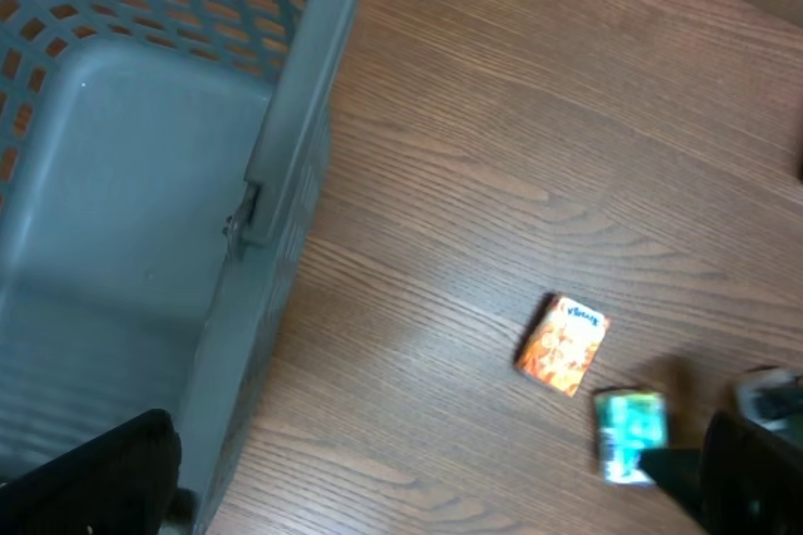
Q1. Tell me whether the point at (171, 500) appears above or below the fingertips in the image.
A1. below

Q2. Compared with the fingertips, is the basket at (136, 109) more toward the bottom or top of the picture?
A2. top

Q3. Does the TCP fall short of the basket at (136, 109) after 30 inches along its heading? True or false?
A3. false

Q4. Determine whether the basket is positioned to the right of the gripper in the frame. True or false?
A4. false

